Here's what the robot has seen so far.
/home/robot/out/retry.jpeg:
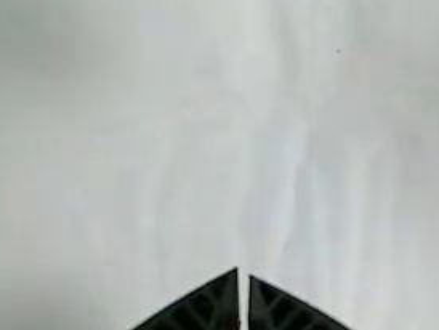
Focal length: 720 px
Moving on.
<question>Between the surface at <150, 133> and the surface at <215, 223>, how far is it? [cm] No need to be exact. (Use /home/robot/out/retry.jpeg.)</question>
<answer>Close to 3 cm.</answer>
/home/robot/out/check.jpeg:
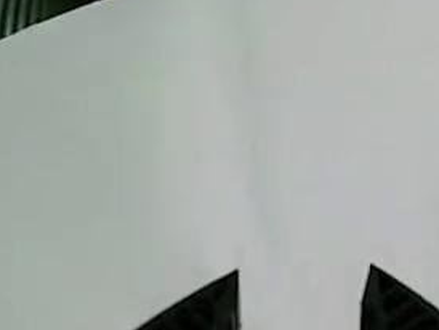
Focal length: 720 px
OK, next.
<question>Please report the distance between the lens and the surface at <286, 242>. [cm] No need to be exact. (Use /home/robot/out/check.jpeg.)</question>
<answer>I'd estimate 39 cm.</answer>
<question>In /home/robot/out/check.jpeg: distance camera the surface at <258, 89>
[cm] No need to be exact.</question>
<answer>The surface at <258, 89> sits about 47 cm away.</answer>
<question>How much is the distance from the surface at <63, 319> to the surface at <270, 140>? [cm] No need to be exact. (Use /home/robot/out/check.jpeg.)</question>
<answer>I get 16 cm.</answer>
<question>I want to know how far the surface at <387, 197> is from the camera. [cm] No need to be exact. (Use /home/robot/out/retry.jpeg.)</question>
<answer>It's about 20 cm away.</answer>
